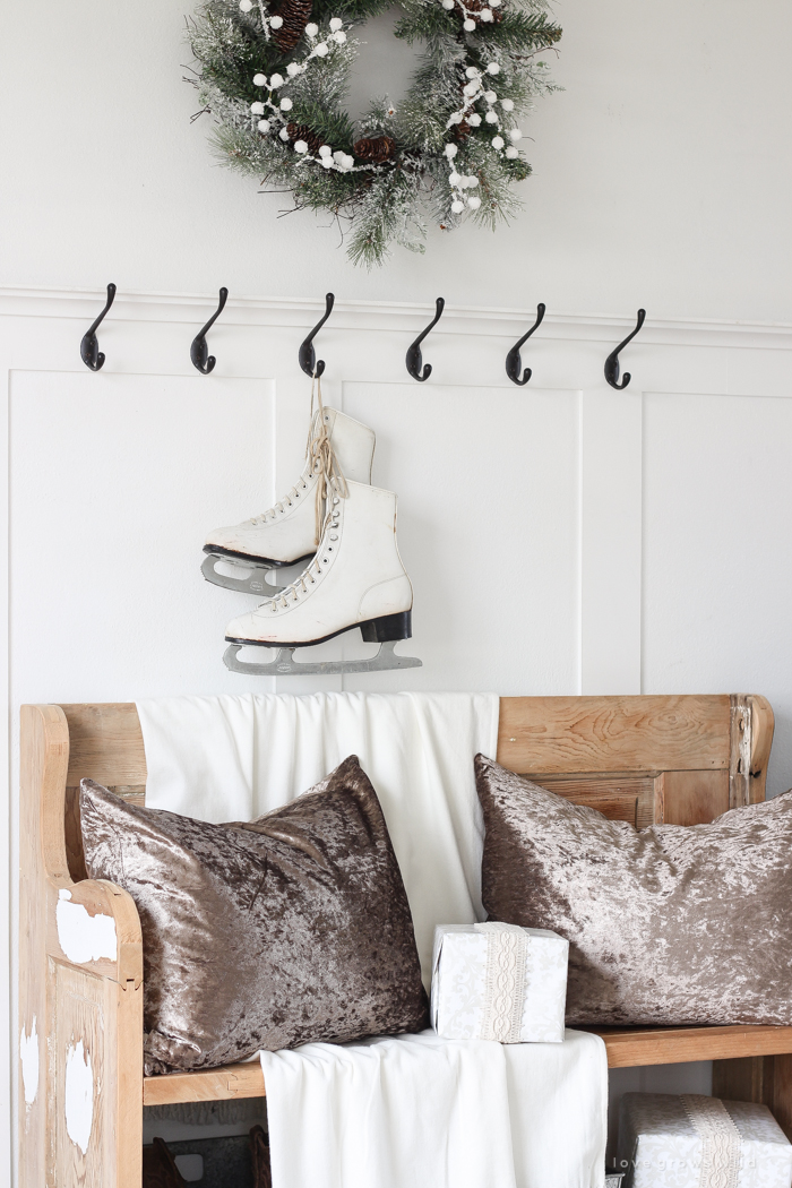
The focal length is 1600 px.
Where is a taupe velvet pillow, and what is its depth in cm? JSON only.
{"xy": [263, 922], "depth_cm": 210.7}
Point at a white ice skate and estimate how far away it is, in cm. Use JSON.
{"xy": [337, 593], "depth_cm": 242.6}
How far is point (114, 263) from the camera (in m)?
2.485
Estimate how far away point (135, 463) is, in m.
2.481
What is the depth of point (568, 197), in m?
2.666
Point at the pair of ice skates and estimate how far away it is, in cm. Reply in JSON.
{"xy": [327, 553], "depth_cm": 243.6}
